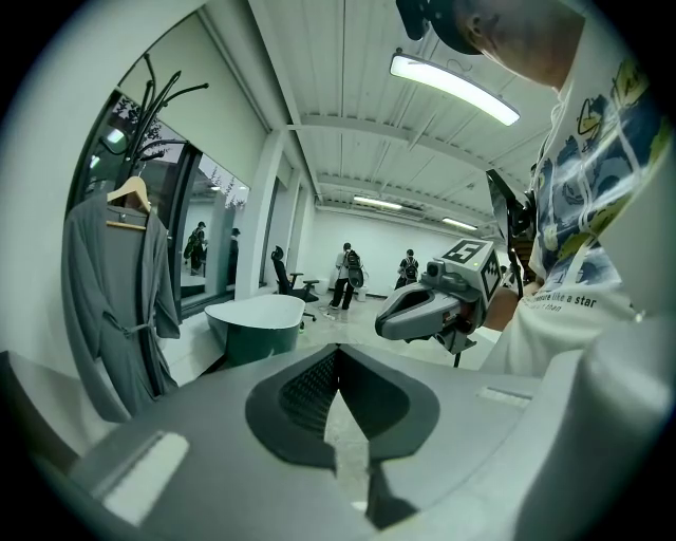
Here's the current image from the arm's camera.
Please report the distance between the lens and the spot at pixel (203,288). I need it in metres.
About 1.419 m
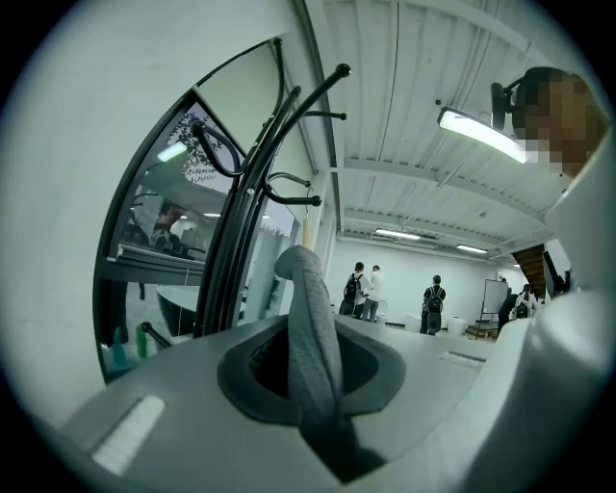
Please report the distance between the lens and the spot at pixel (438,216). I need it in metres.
About 2.477 m
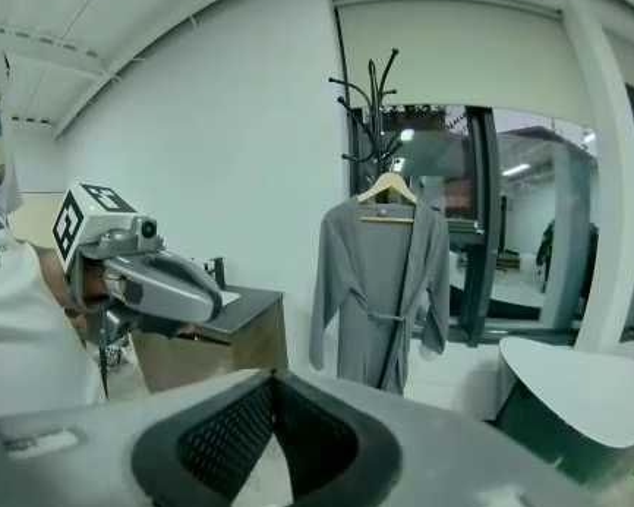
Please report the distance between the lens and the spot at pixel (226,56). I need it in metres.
About 1.026 m
